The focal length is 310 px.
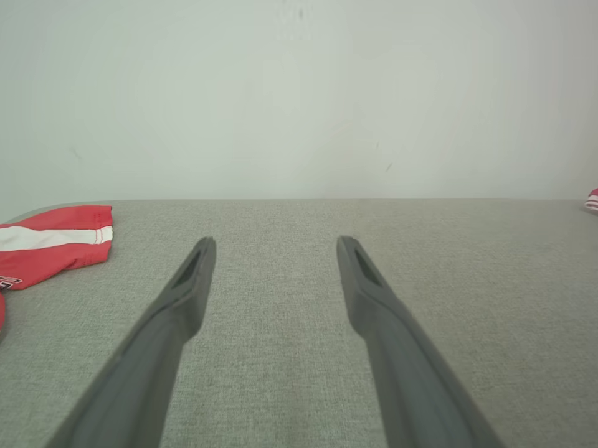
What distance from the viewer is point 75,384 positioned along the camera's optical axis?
0.556 ft

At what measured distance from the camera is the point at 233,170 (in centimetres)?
56.0

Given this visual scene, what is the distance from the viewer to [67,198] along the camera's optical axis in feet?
1.768

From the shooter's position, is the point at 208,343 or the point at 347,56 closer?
the point at 208,343

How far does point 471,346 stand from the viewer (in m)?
0.214

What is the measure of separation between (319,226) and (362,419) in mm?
210

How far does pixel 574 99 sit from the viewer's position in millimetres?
582

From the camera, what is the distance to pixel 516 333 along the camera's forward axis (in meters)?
0.227

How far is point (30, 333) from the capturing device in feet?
0.643

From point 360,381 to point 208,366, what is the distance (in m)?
0.098

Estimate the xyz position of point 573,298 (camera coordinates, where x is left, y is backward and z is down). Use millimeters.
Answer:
(-236, -263, 64)

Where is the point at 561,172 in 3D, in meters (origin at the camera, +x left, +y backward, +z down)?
(-0.543, -0.647, -0.108)

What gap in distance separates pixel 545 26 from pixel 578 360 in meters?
0.569

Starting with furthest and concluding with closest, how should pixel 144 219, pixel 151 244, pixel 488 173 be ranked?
pixel 488 173 → pixel 144 219 → pixel 151 244

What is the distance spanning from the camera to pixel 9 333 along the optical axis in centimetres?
19.5

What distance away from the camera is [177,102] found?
0.498 metres

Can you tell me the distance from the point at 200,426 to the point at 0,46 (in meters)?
0.640

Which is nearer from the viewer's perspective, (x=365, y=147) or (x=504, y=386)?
(x=504, y=386)

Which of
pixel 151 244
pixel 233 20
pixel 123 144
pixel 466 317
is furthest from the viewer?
pixel 123 144

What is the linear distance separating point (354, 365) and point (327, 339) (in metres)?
0.025

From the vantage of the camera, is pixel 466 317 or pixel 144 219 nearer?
pixel 466 317

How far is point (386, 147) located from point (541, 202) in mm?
254

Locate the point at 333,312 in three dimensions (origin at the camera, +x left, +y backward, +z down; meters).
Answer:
(-0.027, -0.231, 0.068)
